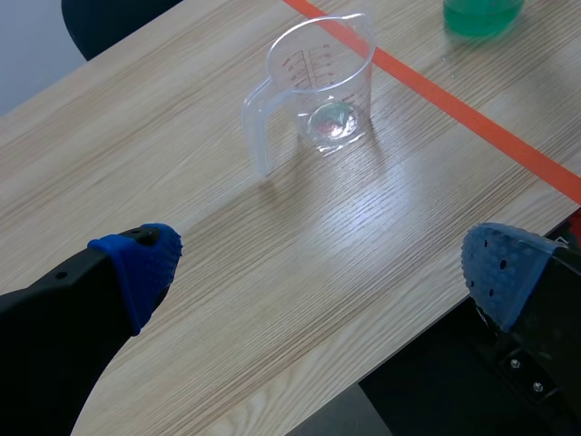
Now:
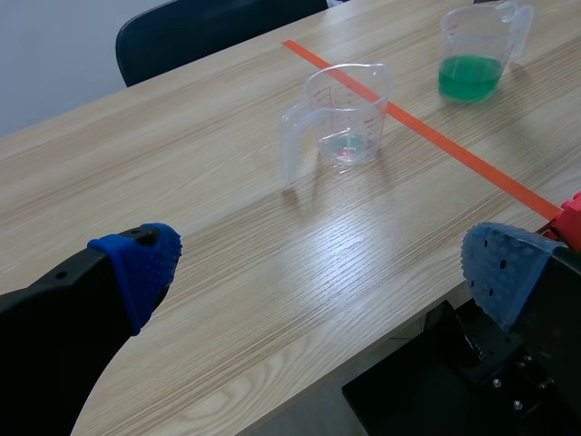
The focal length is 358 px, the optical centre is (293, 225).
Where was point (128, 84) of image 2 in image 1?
[87, 58]
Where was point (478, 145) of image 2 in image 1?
[493, 103]
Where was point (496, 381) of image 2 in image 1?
[514, 361]
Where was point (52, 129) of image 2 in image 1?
[13, 124]
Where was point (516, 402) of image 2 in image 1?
[537, 384]
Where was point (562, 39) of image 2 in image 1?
out of view
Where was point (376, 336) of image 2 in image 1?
[366, 367]
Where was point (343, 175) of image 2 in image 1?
[328, 159]
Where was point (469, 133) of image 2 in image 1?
[482, 86]
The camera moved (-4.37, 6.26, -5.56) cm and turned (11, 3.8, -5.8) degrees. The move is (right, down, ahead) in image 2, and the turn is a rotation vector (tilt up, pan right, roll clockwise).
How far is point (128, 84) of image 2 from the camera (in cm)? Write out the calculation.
In image 1: (87, 58)
Lens distortion: small
Corrected for the turn = (87, 58) rotated by (-11, -3.8, 5.8) degrees = (85, 111)
Disparity in x = 85 - 128 = -43 px
Pixels from centre = 85 - 293 = -208 px
Depth = (focal length * move right - pixels from centre * move ahead) / disparity = (358 * (-4.37) - (-208) * (-5.56)) / (-43) = (-1564.46 - 1156.48) / (-43) = -2720.94 / (-43) = 63.3 cm
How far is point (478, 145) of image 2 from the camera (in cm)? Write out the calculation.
In image 1: (493, 103)
Lens distortion: small
Corrected for the turn = (493, 103) rotated by (-11, -3.8, 5.8) degrees = (463, 196)
Disparity in y = 196 - 145 = 51 px
Pixels from centre = 196 - 225 = -29 px
Depth = (focal length * move down - pixels from centre * move ahead) / disparity = (358 * 6.26 - (-29) * (-5.56)) / 51 = (2241.08 - 161.24) / 51 = 2079.84 / 51 = 40.8 cm
